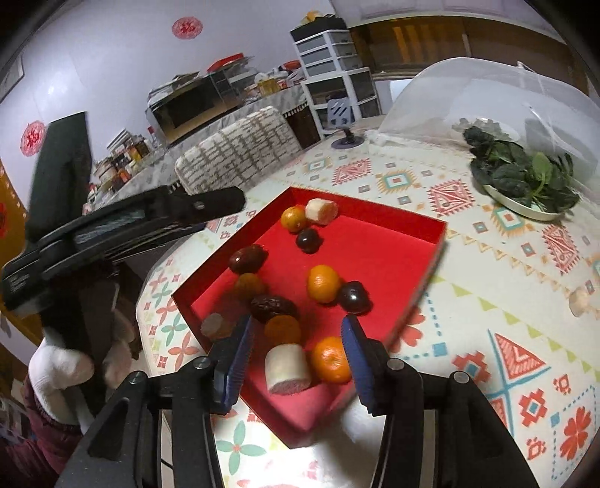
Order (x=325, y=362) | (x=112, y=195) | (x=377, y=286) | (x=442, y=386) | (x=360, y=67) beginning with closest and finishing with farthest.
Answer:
(x=442, y=386), (x=325, y=362), (x=377, y=286), (x=112, y=195), (x=360, y=67)

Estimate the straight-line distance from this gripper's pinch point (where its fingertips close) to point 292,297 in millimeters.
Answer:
110

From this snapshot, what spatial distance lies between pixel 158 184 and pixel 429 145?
46.58 inches

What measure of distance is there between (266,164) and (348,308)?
24.61 inches

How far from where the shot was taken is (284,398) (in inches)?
6.60

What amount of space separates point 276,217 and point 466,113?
45.6 cm

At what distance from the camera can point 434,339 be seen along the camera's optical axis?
0.158 m

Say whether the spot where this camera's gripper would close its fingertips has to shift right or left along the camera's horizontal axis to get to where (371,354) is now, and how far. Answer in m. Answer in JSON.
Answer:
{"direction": "right", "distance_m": 0.029}

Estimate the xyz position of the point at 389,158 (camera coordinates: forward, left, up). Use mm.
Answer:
(379, -176, 190)

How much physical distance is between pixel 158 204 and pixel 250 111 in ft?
4.573

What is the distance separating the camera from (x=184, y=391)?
0.198 ft

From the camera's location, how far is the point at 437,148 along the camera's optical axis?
0.357m

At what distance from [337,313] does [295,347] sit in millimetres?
60

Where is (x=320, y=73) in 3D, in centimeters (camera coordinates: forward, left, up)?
(112.5, -15.9, 119.5)

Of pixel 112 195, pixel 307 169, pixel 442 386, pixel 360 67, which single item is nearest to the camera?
pixel 442 386

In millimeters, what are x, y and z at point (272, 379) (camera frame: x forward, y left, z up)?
(153, 17, -88)

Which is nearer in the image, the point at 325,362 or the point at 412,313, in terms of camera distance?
the point at 325,362

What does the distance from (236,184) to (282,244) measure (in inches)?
17.44

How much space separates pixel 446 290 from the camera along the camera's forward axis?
0.182 m

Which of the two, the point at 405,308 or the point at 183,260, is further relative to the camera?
the point at 183,260

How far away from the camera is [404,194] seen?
295 mm

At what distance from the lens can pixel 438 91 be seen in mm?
314

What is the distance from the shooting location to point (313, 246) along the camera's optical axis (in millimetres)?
267

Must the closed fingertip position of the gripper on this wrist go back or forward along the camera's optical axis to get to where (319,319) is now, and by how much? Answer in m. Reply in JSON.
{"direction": "forward", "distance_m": 0.081}

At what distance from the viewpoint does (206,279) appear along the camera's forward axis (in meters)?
0.291

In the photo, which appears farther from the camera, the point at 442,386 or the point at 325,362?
the point at 325,362

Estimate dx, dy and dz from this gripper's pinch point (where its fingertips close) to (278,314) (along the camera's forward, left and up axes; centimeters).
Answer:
(7.9, 1.7, -1.5)
